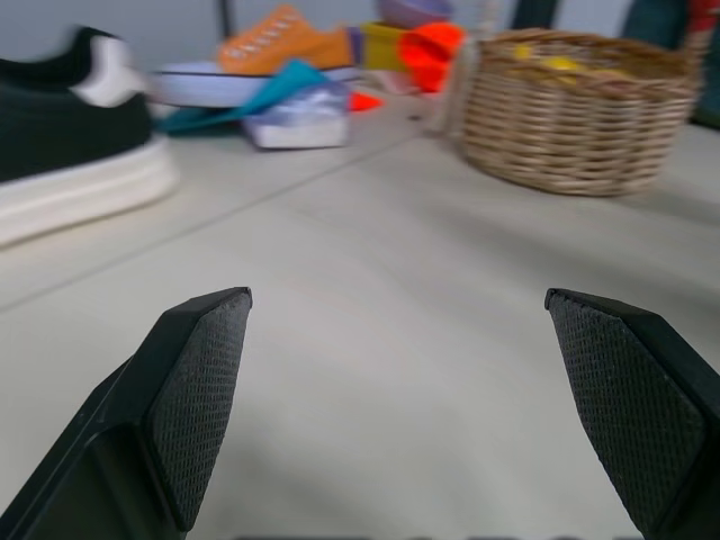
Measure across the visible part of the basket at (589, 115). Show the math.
Real span ≈ 17.7 cm
Edge pixels: (465, 97), (678, 129)
Apparent span = √((678 - 465)² + (129 - 97)²) = 215 px
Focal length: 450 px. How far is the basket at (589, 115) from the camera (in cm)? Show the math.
Depth = focal length · real span / apparent span = 450 · 17.7 / 215 = 37.0 cm
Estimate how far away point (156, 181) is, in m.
0.33
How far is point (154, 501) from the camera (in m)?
0.06
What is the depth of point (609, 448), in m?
0.08
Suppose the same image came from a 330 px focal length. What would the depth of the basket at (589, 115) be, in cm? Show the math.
Depth = focal length · real span / apparent span = 330 · 17.7 / 215 = 27.2 cm
